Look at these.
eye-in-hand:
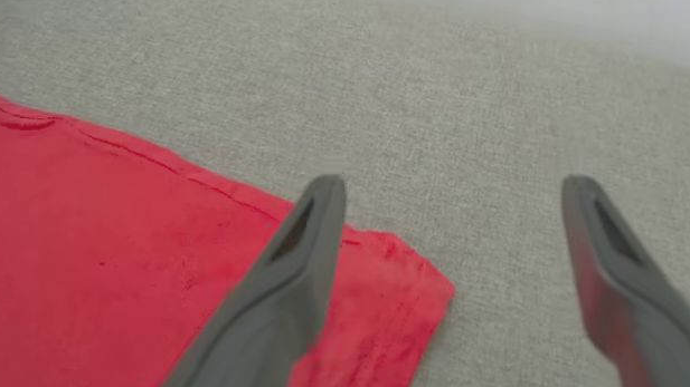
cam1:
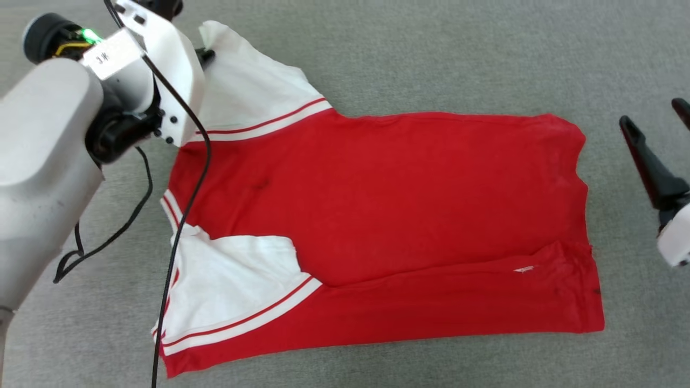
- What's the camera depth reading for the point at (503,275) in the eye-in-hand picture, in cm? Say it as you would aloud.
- twenty-four centimetres
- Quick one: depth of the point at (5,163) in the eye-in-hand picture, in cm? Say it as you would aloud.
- twenty-seven centimetres
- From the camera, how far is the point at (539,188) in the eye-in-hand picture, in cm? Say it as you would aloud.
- twenty-seven centimetres
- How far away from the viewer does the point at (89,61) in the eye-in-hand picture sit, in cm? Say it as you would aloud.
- thirty-two centimetres
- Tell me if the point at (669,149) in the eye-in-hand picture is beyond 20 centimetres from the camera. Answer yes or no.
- yes
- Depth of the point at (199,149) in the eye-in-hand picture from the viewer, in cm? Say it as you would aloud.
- twenty-eight centimetres
